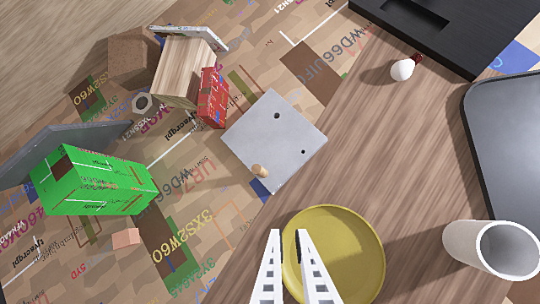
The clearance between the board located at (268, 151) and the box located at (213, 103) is 0.011 m.
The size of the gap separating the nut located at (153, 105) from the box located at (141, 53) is 0.022 m.
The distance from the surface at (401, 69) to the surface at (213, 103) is 0.263 m.
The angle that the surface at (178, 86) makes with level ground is 0°.
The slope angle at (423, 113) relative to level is 0°.
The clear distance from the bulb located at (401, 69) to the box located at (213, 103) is 0.247 m.
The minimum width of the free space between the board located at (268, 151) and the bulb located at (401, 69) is 0.124 m.
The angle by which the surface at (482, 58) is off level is 0°.
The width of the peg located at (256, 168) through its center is 0.014 m.
